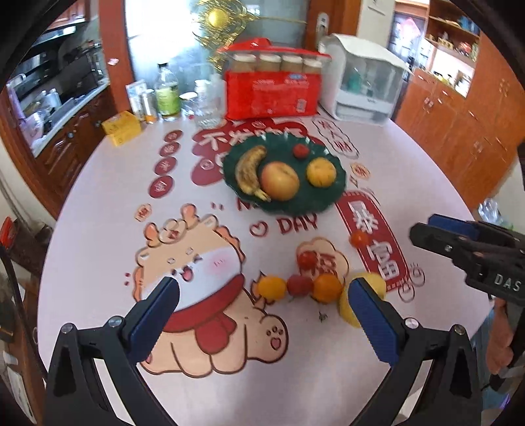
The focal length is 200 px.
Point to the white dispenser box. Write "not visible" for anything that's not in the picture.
(364, 85)
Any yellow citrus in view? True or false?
True
